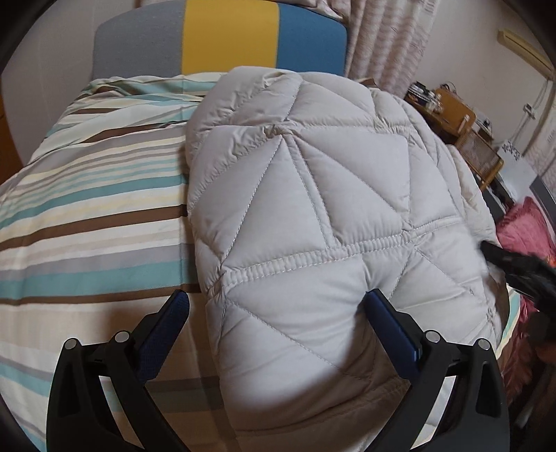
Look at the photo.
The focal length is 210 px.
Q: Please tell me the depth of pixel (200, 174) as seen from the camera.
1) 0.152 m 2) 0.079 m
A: 1
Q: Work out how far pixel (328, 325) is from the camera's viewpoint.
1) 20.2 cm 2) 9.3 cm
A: 2
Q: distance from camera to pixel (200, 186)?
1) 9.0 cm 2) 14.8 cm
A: 2
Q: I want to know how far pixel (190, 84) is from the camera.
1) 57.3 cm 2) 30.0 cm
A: 1
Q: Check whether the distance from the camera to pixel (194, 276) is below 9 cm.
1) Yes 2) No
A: 2
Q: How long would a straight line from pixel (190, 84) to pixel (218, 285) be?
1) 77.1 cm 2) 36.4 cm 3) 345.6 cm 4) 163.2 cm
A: 1
